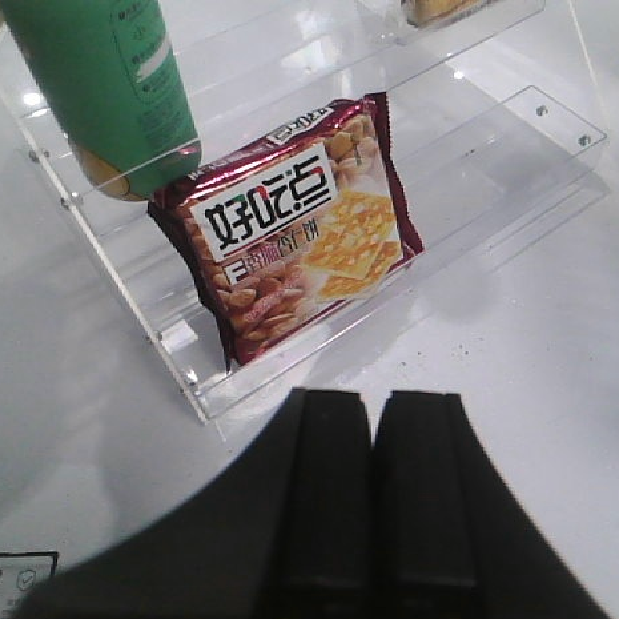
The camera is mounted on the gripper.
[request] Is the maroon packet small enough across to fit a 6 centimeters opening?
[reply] No.
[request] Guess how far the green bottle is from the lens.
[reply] ~30.1 centimeters.
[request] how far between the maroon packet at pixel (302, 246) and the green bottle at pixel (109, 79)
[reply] ~13.0 centimeters.
